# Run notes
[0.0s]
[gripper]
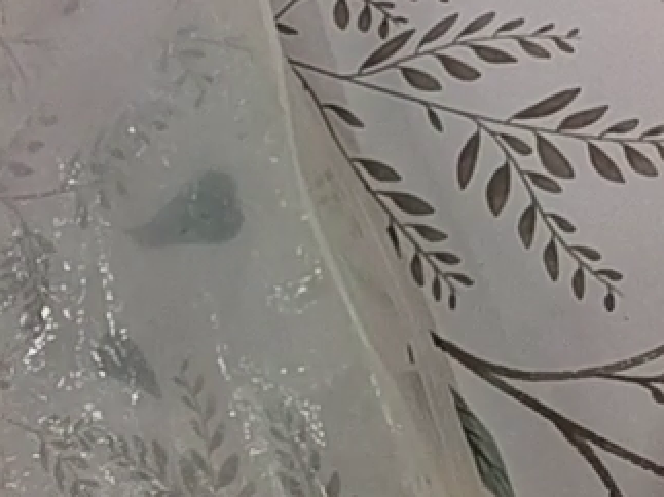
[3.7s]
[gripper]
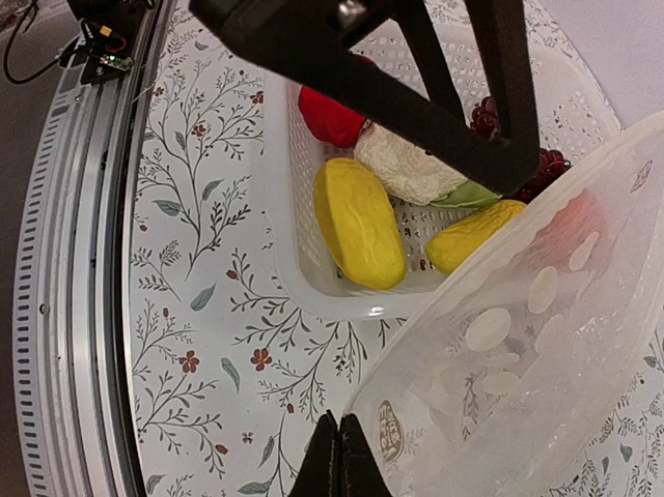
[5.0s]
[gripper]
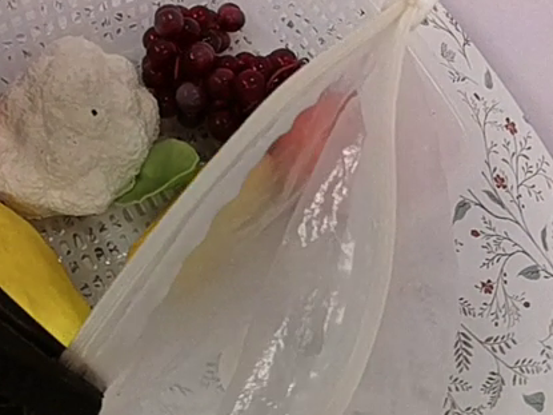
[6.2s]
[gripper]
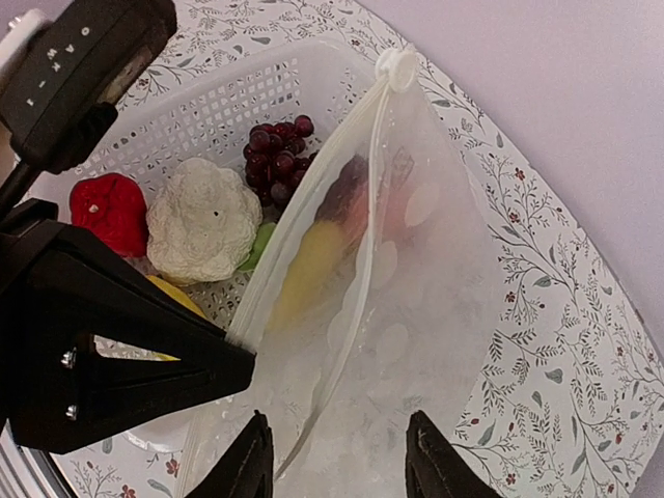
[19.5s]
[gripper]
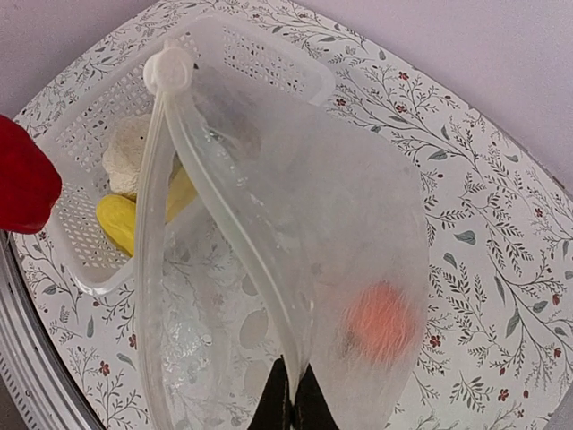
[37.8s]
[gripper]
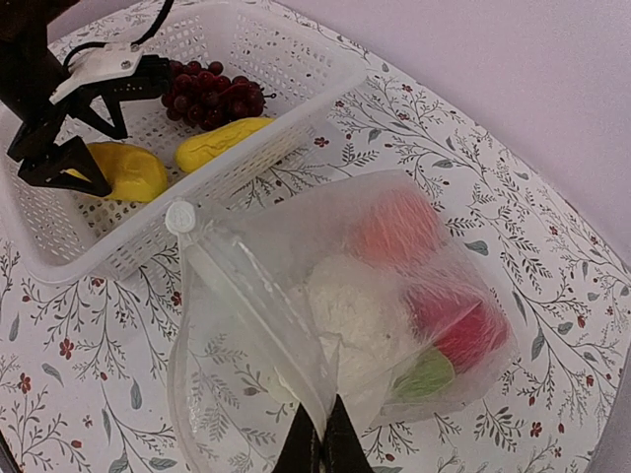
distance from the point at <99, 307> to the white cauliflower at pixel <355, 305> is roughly 0.231 metres
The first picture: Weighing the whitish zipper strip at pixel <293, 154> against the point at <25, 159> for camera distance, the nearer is the whitish zipper strip at pixel <293, 154>.
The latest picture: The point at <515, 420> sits 0.252 metres from the camera.
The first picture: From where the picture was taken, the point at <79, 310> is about 0.171 metres away.
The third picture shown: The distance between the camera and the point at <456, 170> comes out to 0.256 metres.
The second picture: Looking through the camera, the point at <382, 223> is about 0.261 metres away.
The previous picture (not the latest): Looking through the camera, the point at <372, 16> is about 0.442 metres away.
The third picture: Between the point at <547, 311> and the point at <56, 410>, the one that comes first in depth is the point at <56, 410>.
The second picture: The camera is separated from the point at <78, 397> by 0.248 metres.
